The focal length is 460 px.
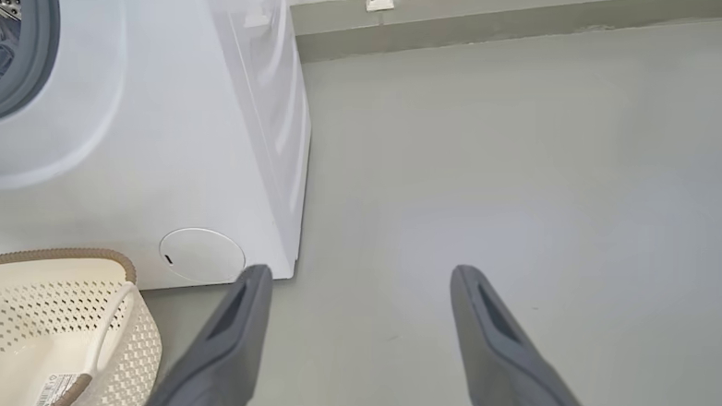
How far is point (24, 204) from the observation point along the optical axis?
1.583ft

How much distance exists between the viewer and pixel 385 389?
46.5cm

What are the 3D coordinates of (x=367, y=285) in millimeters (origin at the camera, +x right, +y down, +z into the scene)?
(8, 104, 573)

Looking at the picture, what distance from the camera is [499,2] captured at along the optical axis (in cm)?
105.0

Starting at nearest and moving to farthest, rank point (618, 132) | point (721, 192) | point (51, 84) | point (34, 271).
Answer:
point (51, 84)
point (34, 271)
point (721, 192)
point (618, 132)

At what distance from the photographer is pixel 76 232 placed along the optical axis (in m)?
0.51

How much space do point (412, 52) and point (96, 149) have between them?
0.80m

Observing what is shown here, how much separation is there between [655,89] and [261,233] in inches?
30.30

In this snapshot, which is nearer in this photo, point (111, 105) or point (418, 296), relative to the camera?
point (111, 105)

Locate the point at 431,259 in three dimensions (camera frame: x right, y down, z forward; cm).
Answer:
(9.0, 7.4, 59.3)

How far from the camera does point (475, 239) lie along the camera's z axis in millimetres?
612

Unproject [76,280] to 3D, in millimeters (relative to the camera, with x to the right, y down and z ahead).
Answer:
(-336, 92, 522)

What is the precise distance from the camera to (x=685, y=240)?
1.863 ft

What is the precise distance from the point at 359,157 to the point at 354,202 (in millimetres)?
123

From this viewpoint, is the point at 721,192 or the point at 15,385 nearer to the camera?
the point at 15,385

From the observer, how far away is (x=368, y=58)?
109.3 centimetres

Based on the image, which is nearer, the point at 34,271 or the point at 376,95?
the point at 34,271

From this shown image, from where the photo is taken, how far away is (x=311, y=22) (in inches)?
41.80

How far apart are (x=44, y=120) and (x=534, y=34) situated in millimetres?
989

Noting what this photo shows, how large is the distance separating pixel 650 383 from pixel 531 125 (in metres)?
0.48

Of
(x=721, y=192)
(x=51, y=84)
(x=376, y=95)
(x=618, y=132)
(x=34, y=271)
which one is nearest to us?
(x=51, y=84)

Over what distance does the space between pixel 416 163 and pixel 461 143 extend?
0.306 feet

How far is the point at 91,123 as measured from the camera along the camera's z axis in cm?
43.4
